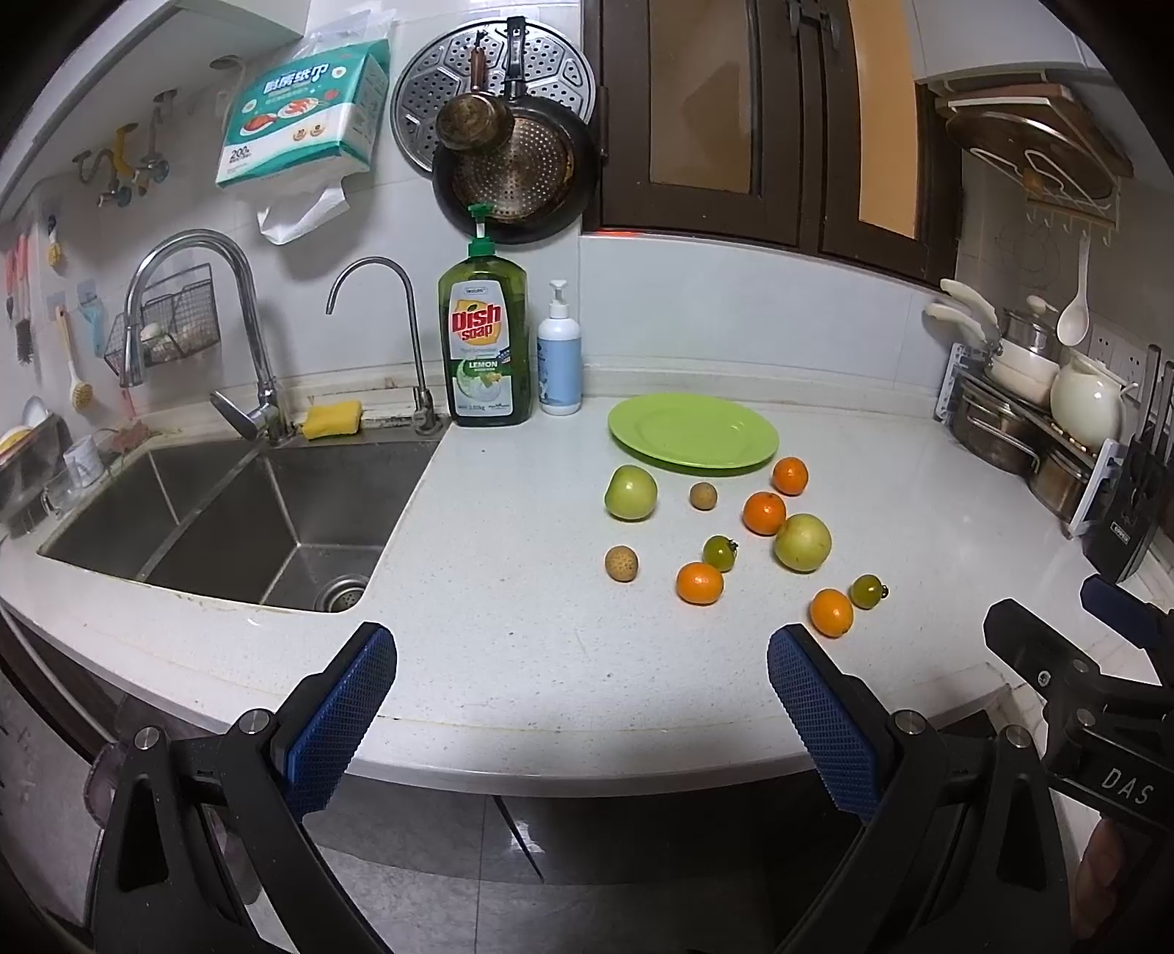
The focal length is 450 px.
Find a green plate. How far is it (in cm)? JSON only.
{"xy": [698, 432], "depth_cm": 57.8}
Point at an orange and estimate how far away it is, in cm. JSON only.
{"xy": [698, 584], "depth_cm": 32.1}
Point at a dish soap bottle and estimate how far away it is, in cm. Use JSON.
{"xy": [483, 289], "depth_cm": 49.1}
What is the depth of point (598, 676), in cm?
27.9
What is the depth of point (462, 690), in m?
0.265
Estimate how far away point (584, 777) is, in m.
0.219
